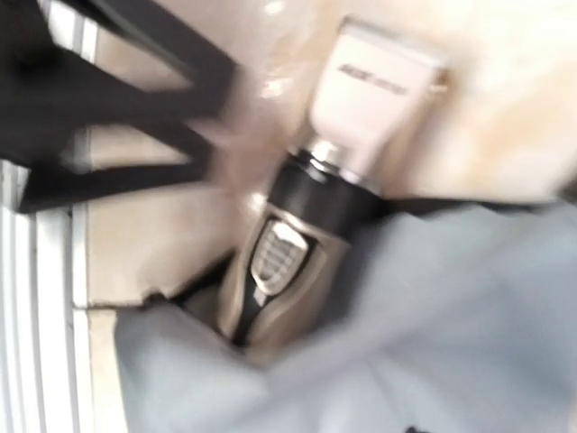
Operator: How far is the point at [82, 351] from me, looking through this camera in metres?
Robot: Roughly 0.247 metres.
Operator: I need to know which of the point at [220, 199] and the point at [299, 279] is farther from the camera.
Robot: I'd go with the point at [220, 199].
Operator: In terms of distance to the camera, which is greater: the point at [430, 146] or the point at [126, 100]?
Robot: The point at [430, 146], by depth.
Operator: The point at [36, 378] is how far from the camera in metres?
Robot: It's roughly 0.259 metres from the lens.
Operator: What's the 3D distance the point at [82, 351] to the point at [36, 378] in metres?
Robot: That's roughly 0.048 metres.
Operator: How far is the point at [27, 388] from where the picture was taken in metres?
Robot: Estimated at 0.262 metres.
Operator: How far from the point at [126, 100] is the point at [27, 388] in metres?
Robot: 0.249 metres
